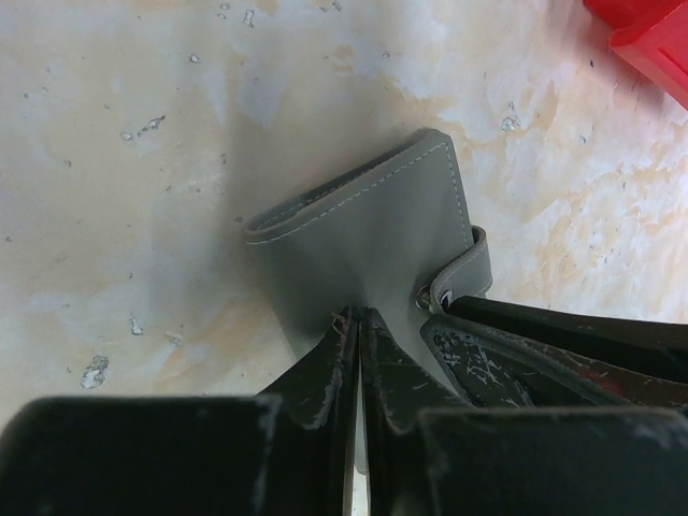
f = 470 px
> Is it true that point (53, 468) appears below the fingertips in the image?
yes
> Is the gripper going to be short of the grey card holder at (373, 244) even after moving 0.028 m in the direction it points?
no
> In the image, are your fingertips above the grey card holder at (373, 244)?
no
